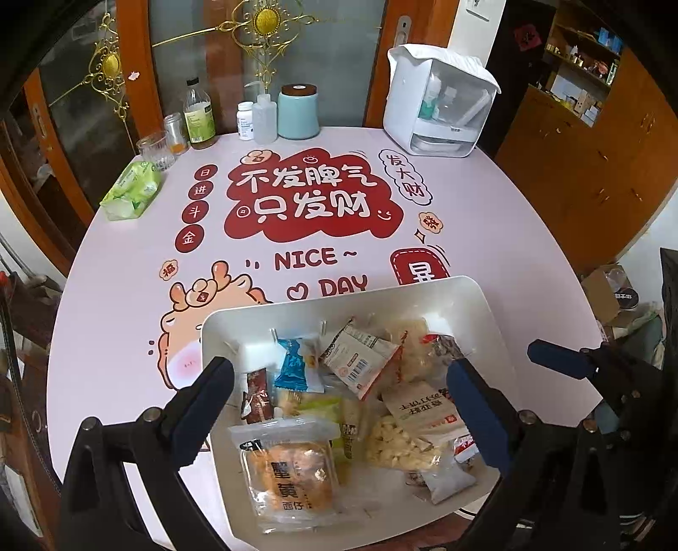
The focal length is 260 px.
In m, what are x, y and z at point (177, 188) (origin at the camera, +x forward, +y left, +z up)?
(0.455, 0.345, 0.213)

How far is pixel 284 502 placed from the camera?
6.67 inches

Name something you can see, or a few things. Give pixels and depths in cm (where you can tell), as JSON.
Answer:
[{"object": "orange cake", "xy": [288, 471], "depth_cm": 17.9}, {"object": "glass", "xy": [155, 148]}, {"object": "white appliance", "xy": [440, 101], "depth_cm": 48.4}, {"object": "green tissue pack", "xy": [131, 190], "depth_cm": 38.9}, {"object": "pink printed tablecloth", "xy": [127, 297], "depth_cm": 31.8}, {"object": "blue packet", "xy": [292, 369], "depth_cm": 26.3}]

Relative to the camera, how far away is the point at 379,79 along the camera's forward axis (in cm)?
55.2

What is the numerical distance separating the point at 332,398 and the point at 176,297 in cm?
26.3

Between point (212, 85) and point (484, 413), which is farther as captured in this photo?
point (212, 85)

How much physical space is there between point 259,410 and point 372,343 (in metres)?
0.142

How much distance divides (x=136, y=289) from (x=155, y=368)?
0.467 ft

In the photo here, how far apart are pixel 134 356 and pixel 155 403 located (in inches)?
3.05

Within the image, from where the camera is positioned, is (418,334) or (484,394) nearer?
(484,394)

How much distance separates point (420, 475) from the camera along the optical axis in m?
0.223

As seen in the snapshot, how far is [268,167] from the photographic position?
1.674 feet

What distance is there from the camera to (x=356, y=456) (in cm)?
23.0

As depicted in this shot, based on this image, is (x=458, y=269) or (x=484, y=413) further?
(x=458, y=269)

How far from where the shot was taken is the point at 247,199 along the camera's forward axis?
447 mm

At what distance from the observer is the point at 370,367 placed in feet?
0.848

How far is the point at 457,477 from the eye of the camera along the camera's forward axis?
199 mm

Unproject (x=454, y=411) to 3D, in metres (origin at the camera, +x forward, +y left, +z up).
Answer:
(0.198, -0.105, -0.112)
